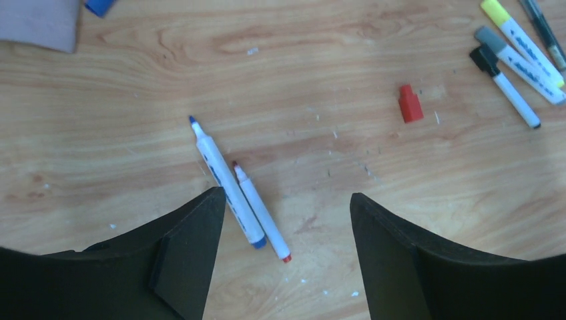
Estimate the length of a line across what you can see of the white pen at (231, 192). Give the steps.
Actual size ≈ 11.1 cm
Edge pixels: (191, 116), (261, 247)
Size in pixels = sqrt((261 - 191)^2 + (247 - 116)^2) = 149 px
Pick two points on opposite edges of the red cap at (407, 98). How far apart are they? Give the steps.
Actual size ≈ 3.3 cm
Edge pixels: (404, 85), (414, 121)
Size in pixels = sqrt((414 - 404)^2 + (121 - 85)^2) = 37 px
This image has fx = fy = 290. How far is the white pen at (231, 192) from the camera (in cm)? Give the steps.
Distance from the camera = focal length * actual size / size in pixels = 290 * 11.1 / 149 = 21.6 cm
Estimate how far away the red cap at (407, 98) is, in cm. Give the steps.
Distance from the camera = focal length * actual size / size in pixels = 290 * 3.3 / 37 = 25.9 cm
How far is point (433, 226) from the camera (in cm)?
26.1
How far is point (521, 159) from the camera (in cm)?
29.1
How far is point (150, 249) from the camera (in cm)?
7.4
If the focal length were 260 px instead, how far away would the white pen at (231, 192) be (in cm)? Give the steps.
Distance from the camera = focal length * actual size / size in pixels = 260 * 11.1 / 149 = 19.4 cm
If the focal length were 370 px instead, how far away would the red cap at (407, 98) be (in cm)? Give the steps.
Distance from the camera = focal length * actual size / size in pixels = 370 * 3.3 / 37 = 33.0 cm
